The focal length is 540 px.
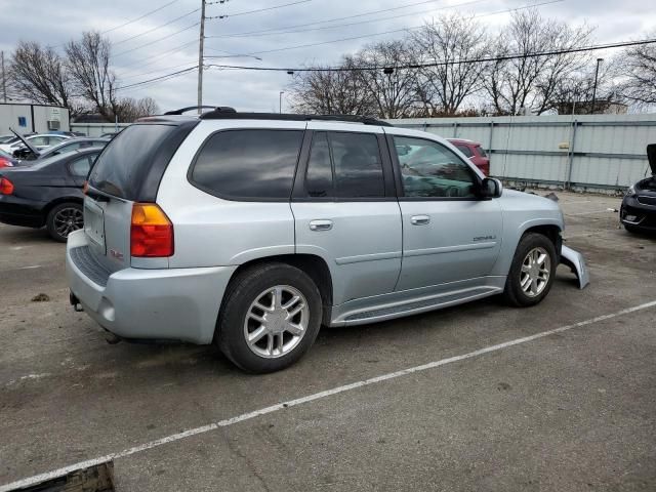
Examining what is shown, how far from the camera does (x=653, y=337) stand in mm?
4613

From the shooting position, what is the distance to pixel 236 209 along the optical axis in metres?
3.36

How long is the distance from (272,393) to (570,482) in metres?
1.77

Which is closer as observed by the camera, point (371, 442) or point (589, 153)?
point (371, 442)

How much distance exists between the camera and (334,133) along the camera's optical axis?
394cm

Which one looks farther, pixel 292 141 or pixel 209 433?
pixel 292 141

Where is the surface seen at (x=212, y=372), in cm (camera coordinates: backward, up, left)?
(-374, -88, 81)

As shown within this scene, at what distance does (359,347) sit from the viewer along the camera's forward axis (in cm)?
426

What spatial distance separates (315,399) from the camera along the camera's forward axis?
3387mm

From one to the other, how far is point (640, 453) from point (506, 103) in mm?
44943

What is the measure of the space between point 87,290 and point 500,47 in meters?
44.3

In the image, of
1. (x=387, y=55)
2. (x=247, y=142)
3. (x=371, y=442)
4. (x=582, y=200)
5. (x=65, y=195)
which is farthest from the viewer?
(x=387, y=55)

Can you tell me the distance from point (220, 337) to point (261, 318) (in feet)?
0.97

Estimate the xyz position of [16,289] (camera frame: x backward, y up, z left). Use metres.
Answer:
(-5.73, -0.47, 3.33)

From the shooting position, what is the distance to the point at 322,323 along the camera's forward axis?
4.11 m

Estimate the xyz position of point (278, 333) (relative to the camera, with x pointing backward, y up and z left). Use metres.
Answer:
(-3.64, -0.60, 0.34)

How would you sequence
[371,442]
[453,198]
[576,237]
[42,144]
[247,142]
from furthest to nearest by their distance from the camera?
1. [42,144]
2. [576,237]
3. [453,198]
4. [247,142]
5. [371,442]

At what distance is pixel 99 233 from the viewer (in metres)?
3.63

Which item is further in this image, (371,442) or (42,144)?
(42,144)

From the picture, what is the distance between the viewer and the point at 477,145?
1380 cm

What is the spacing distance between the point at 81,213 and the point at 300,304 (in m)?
5.92

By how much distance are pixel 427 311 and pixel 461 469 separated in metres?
1.98

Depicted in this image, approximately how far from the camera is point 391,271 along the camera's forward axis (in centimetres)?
407
